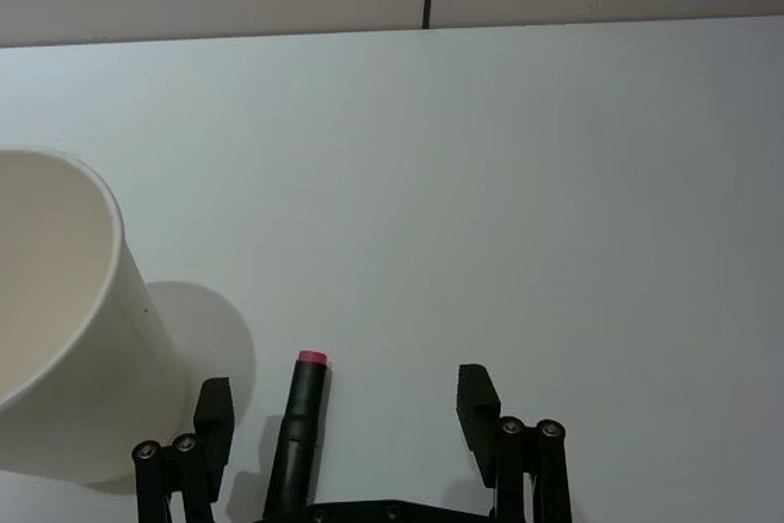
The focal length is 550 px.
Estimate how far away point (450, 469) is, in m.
0.234
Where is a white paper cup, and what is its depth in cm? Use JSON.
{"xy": [44, 394], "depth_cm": 13.6}
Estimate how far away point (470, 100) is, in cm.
33.7
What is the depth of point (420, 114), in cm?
33.3
